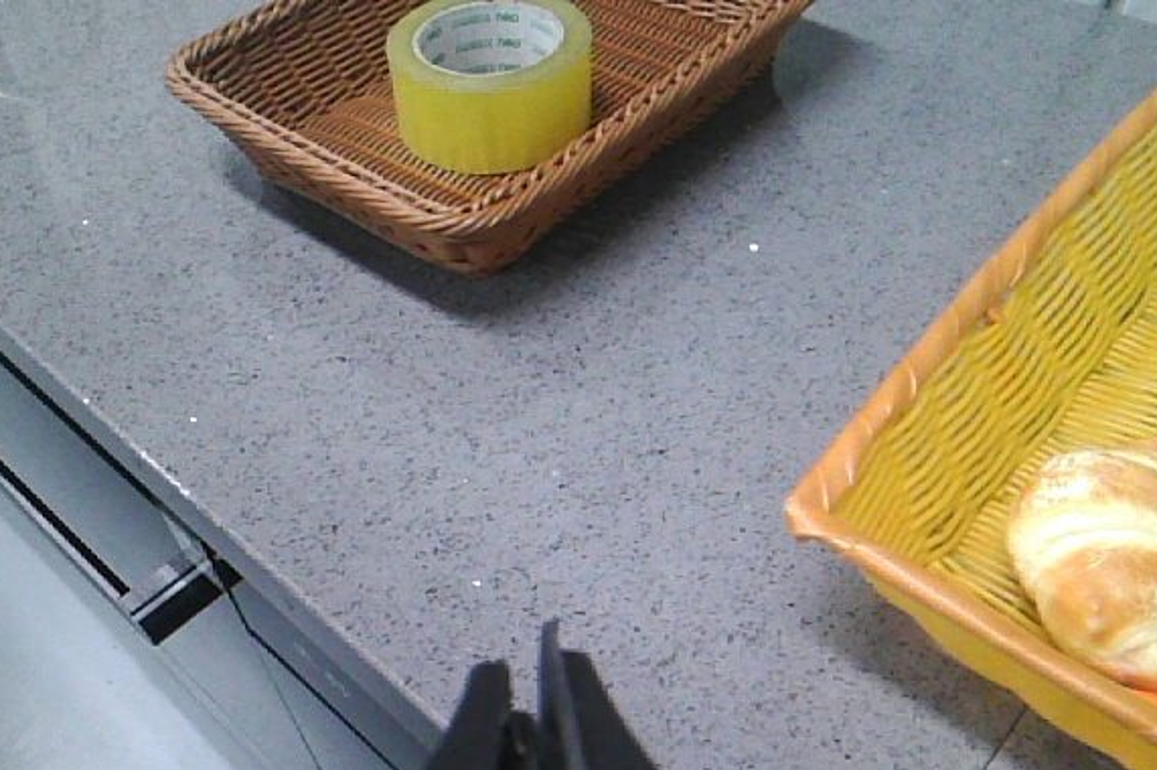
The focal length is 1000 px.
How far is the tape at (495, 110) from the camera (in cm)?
53.1
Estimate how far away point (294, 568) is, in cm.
39.7
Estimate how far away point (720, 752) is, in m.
0.336
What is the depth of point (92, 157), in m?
0.605
